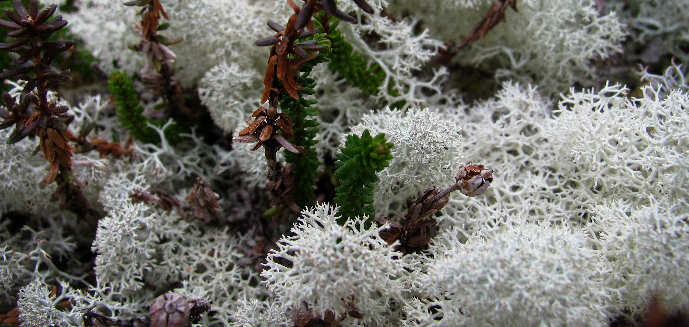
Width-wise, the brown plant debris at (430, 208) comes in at 0.6 centimeters.
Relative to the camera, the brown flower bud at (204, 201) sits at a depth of 9.8 centimeters.
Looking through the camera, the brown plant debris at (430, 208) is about 8.8 centimeters away.
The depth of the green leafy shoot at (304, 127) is 9.0 centimeters.
